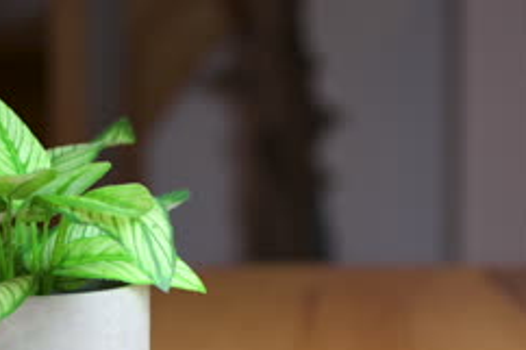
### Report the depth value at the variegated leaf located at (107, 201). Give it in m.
Around 1.025 m.

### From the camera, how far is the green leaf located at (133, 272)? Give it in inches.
I'd say 41.0 in.

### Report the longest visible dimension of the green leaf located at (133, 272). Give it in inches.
around 3.1 in

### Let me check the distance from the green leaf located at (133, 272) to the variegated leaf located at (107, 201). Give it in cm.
Around 4.3 cm, point to point.

